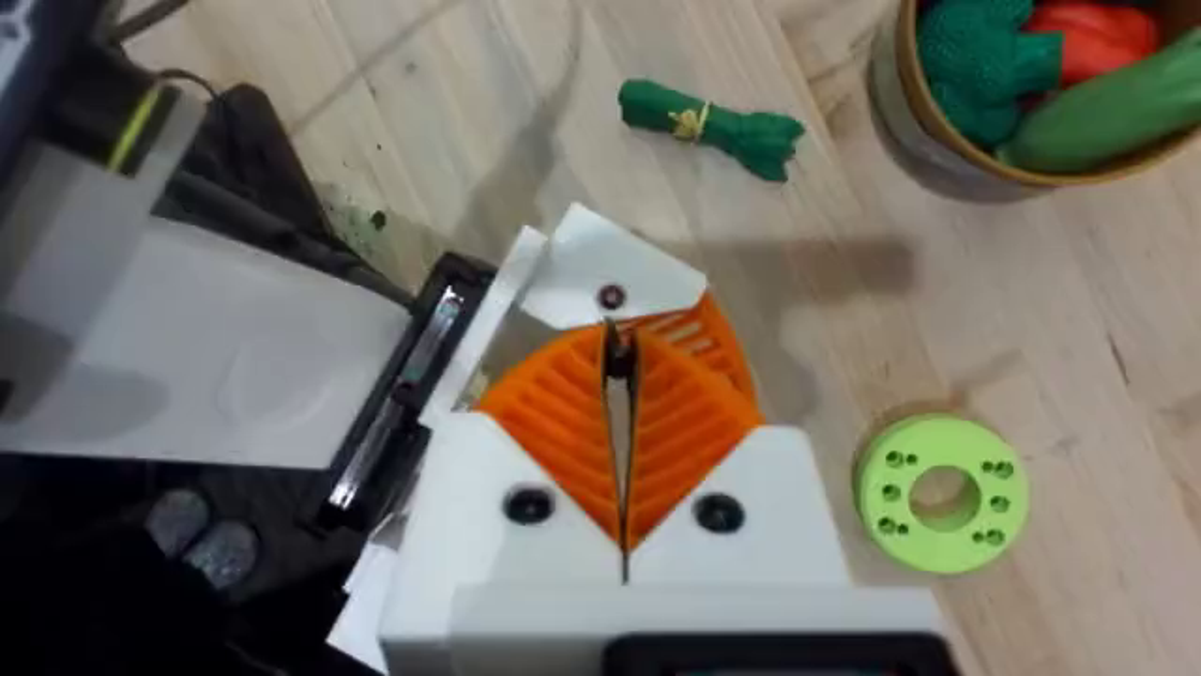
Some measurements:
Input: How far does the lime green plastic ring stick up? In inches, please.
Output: 0.8 inches
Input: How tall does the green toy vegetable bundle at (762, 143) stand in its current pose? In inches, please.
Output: 0.7 inches
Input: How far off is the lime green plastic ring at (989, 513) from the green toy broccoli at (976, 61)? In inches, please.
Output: 9.4 inches
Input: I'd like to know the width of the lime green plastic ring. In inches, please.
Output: 3.6 inches
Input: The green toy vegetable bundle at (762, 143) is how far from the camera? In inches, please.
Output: 14.7 inches
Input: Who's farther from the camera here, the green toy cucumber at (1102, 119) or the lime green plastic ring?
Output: the lime green plastic ring
